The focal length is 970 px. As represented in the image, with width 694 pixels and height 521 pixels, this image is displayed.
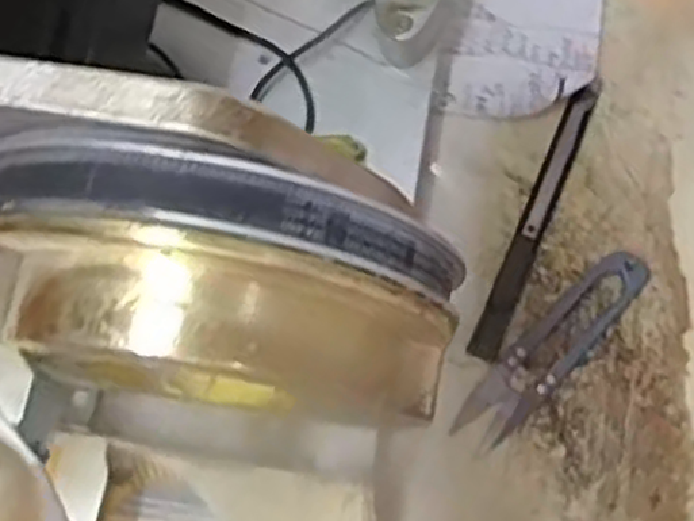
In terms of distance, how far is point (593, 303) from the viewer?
38.2 cm

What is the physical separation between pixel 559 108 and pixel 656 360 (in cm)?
11.3

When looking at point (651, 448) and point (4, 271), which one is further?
point (651, 448)

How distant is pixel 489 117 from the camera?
0.406 meters

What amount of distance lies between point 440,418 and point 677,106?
6.65 inches

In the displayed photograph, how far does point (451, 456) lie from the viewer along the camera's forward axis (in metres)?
0.368

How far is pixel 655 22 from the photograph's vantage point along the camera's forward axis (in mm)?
409

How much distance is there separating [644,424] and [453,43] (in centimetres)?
17.9

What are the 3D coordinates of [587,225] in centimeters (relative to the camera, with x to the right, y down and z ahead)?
(9.9, -1.4, 39.2)

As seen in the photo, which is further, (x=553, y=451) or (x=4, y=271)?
(x=553, y=451)

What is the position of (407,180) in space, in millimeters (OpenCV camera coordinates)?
(25, -32, 389)

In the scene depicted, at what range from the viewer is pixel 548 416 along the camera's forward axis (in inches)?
14.67

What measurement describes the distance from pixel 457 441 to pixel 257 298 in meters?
0.192

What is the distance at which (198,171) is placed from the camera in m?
0.193

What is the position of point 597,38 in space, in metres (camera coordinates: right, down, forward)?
(0.108, -0.097, 0.411)

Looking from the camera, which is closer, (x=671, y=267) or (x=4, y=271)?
(x=4, y=271)

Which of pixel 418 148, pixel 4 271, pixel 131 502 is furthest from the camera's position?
pixel 418 148

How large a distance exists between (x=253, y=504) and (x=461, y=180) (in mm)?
151

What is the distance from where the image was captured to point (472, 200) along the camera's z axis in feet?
1.302

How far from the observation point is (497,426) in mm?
372

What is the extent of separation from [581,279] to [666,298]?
35 mm

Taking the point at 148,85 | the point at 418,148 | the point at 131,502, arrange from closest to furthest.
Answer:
the point at 148,85, the point at 131,502, the point at 418,148

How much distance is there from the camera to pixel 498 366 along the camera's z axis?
0.379m
